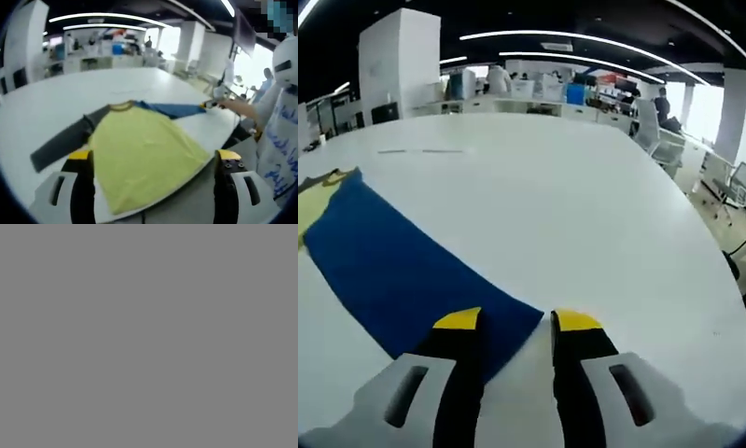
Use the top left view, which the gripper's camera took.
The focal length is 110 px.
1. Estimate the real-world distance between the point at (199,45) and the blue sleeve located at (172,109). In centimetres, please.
approximately 464 cm
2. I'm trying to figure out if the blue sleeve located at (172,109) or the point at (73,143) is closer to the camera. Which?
the point at (73,143)
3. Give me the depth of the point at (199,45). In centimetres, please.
approximately 361 cm
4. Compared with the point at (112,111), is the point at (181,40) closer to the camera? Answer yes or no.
no
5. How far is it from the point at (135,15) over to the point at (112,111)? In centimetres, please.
approximately 550 cm
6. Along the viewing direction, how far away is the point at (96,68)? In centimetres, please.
approximately 362 cm
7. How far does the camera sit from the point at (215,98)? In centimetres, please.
approximately 52 cm
